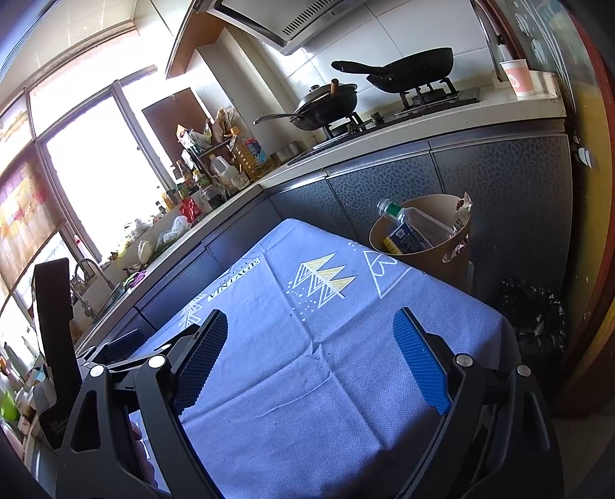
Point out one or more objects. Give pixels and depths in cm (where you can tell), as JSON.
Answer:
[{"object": "blue carton", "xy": [408, 237], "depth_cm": 39.9}, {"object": "tan waste bin", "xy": [431, 255], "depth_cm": 34.5}, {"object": "clear plastic bottle", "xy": [413, 216]}, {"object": "crumpled snack wrapper", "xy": [461, 210], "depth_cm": 34.9}, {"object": "black bag", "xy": [534, 319]}]

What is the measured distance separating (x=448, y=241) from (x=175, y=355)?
0.376m

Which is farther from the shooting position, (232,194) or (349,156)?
(232,194)

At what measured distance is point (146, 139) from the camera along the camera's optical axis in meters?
1.153

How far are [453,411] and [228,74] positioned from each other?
1.640 m

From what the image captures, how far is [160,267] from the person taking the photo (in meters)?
0.767

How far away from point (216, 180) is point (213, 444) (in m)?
1.291

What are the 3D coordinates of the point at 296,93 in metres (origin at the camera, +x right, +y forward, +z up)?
(-0.084, 1.149, 0.915)

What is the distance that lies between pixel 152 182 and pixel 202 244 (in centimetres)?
79.8

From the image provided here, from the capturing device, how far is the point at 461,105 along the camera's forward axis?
15.13 inches

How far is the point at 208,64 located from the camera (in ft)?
3.331

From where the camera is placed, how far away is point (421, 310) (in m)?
0.236

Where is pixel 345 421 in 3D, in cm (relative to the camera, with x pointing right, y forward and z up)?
(3.3, 18.2, -16.2)

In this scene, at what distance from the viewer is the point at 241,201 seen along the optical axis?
98.2 cm

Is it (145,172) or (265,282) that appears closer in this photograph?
(265,282)

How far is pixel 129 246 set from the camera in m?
1.067

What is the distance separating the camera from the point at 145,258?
1.056 m

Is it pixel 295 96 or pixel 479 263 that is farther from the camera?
pixel 295 96
